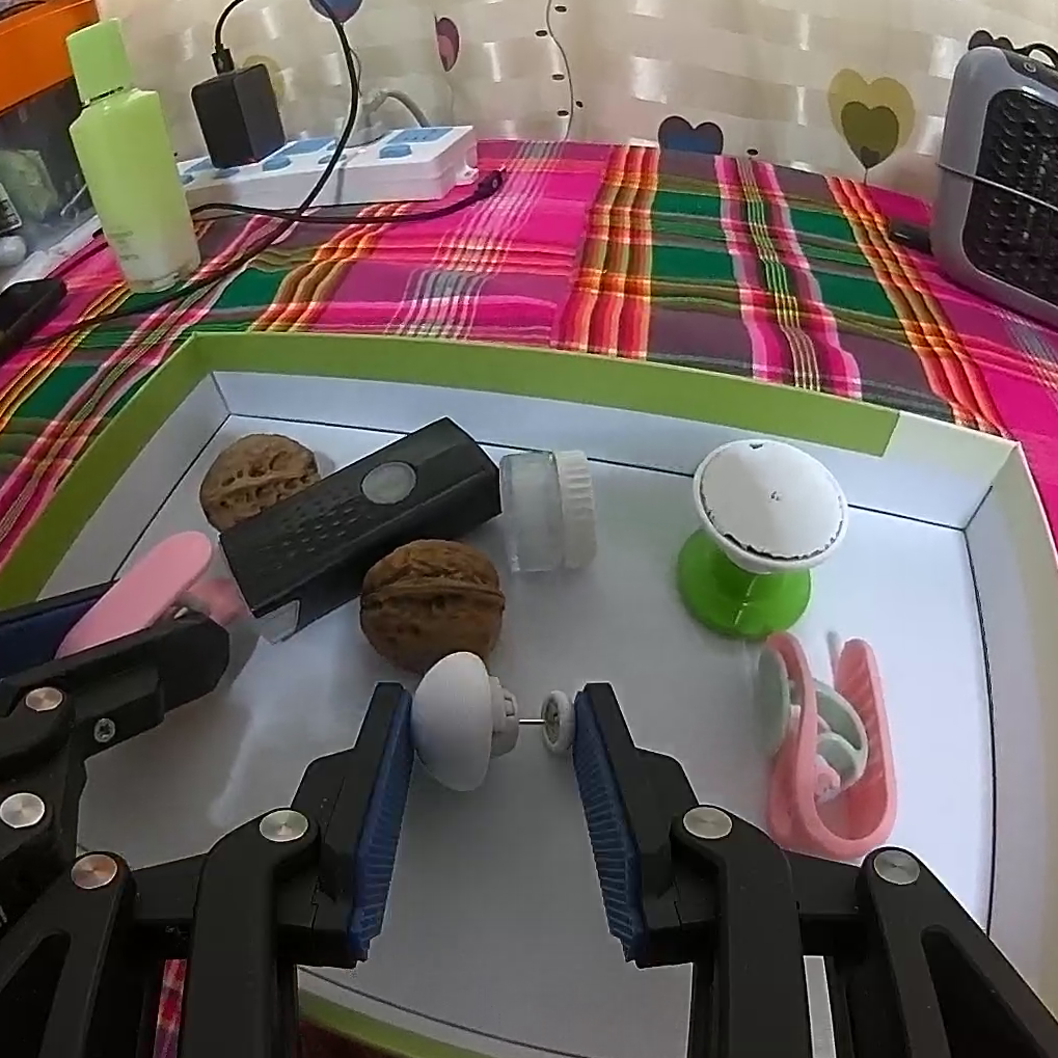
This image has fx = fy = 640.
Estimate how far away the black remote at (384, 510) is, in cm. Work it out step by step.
True span ≈ 6.3 cm
Opposite edges: (241, 591), (485, 454)
Span in pixels = √((485 - 241)² + (591 - 454)²) = 280 px
Distance = focal length × true span / span in pixels = 640 × 6.3 / 280 = 14.4 cm
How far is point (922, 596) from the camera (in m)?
0.135
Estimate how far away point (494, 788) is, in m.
0.122
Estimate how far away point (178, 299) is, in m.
0.278
